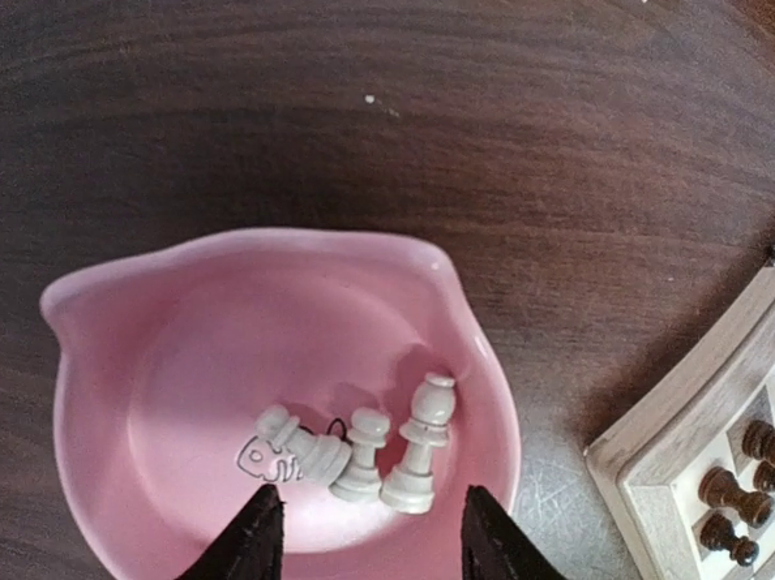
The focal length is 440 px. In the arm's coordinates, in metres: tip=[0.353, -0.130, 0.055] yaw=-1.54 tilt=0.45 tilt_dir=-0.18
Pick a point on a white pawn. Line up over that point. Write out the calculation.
White pawn: at (407, 485)
Spot straight below the gripper: (365, 465)
Gap right in the image ≈ 0.012 m
Gap up in the image ≈ -0.007 m
Image right, in the arm's axes = (cos(yaw), sin(yaw)) = (cos(-1.54), sin(-1.54)) = (0.031, -1.000)
Image up, in the arm's axes = (-sin(yaw), cos(yaw)) = (1.000, 0.031)
Move = gap right × image right + gap up × image up = 0.012 × (0.031, -1.000) + (-0.007) × (1.000, 0.031) = (-0.007, -0.012) m
Goal = tip + move = (0.353, -0.130) + (-0.007, -0.012) = (0.346, -0.142) m
Length of the move = √((-0.007)² + (-0.012)²) = 0.014 m
Lined up already (within 0.02 m)? 0.014 < 0.02, so yes
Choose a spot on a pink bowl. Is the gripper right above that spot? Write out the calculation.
Pink bowl: at (193, 335)
Spot straight below the gripper: (365, 465)
Gap right in the image ≈ -0.052 m
Gap up in the image ≈ 0.036 m
Image right, in the arm's axes = (cos(yaw), sin(yaw)) = (cos(-1.54), sin(-1.54)) = (0.031, -1.000)
Image up, in the arm's axes = (-sin(yaw), cos(yaw)) = (1.000, 0.031)
Move = gap right × image right + gap up × image up = -0.052 × (0.031, -1.000) + 0.036 × (1.000, 0.031) = (0.034, 0.053) m
Goal = tip + move = (0.353, -0.130) + (0.034, 0.053) = (0.387, -0.077) m
Length of the move = √(0.034² + 0.053²) = 0.063 m
Lined up (within 0.02 m)? 0.063 ≥ 0.02, so no
